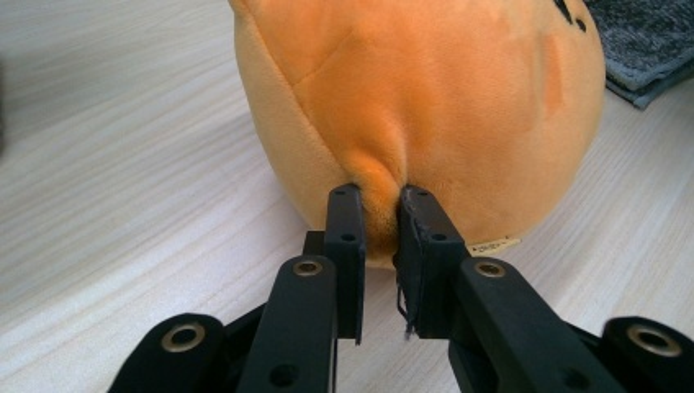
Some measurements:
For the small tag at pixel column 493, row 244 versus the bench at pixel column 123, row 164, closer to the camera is the small tag.
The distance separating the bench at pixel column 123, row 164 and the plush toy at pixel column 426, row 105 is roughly 16.1cm.
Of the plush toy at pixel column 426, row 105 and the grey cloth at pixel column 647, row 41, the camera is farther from the grey cloth.
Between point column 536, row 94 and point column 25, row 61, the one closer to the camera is point column 536, row 94.
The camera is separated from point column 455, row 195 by 10.6cm.
